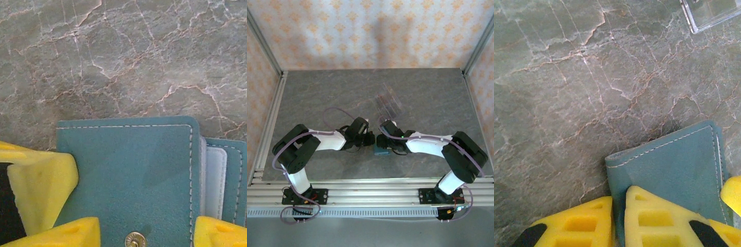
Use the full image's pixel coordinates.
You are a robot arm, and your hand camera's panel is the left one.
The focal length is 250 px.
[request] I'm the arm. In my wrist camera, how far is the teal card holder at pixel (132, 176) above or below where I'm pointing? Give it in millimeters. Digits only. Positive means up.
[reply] 12
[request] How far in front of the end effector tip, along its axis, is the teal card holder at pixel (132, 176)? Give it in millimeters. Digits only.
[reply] 16
